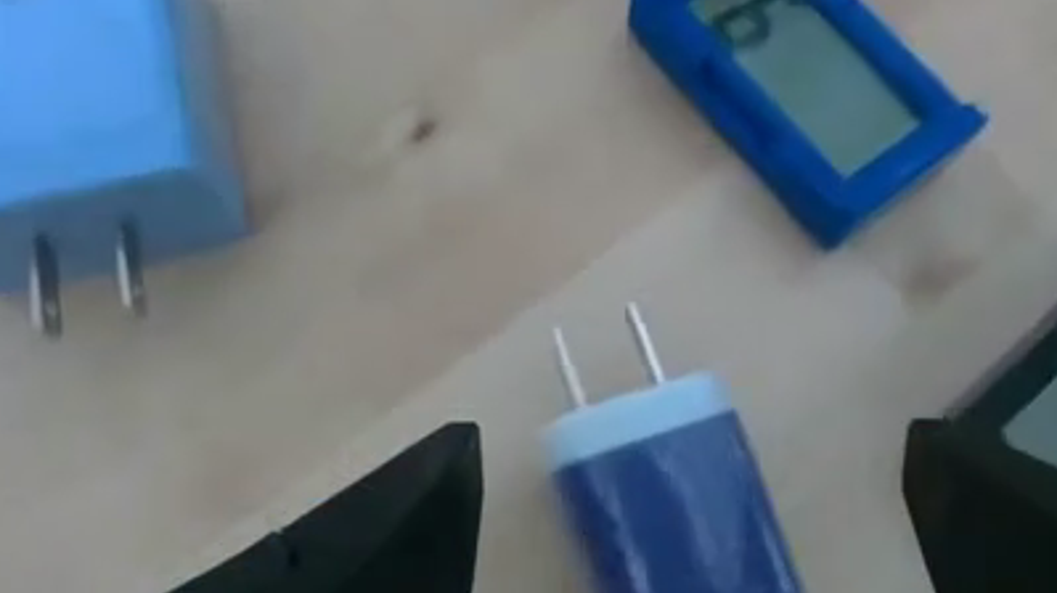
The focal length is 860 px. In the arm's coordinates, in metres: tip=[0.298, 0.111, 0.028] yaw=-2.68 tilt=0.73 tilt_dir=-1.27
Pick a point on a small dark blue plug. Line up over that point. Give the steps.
Small dark blue plug: at (668, 528)
Where the gripper would land: (664, 474)
Gap right in the image: about 0.001 m
Gap up in the image: about -0.007 m
Image right, in the arm's axes = (cos(yaw), sin(yaw)) = (cos(-2.68), sin(-2.68)) = (-0.895, -0.445)
Image up, in the arm's axes = (-sin(yaw), cos(yaw)) = (0.445, -0.895)
Move = gap right * image right + gap up * image up = 0.001 * (-0.895, -0.445) + (-0.007) * (0.445, -0.895) = (-0.004, 0.006) m
Goal = tip + move = (0.298, 0.111) + (-0.004, 0.006) = (0.294, 0.117) m
Length of the move = sqrt((-0.004)^2 + 0.006^2) = 0.007 m
Lined up before the move (within 0.02 m)? 0.007 < 0.02, so yes
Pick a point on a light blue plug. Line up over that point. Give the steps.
Light blue plug: at (49, 75)
Where the gripper would land: (664, 474)
Gap right in the image: about -0.096 m
Gap up in the image: about 0.060 m
Image right, in the arm's axes = (cos(yaw), sin(yaw)) = (cos(-2.68), sin(-2.68)) = (-0.895, -0.445)
Image up, in the arm's axes = (-sin(yaw), cos(yaw)) = (0.445, -0.895)
Move = gap right * image right + gap up * image up = -0.096 * (-0.895, -0.445) + 0.060 * (0.445, -0.895) = (0.113, -0.011) m
Goal = tip + move = (0.298, 0.111) + (0.113, -0.011) = (0.411, 0.100) m
Length of the move = sqrt(0.113^2 + (-0.011)^2) = 0.114 m
Lined up before the move (within 0.02 m)? 0.114 >= 0.02, so no
